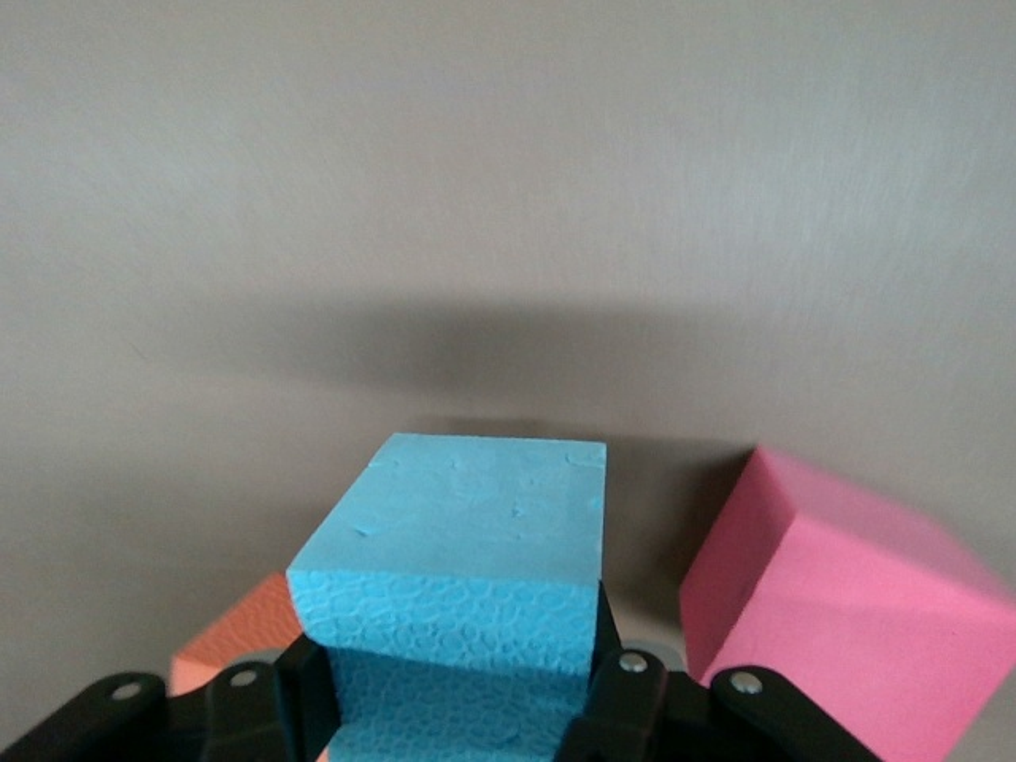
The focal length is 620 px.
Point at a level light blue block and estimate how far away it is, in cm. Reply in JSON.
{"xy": [456, 556], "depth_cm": 11.3}
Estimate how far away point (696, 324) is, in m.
0.20
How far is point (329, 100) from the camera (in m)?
0.21
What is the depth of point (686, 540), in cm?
21.0
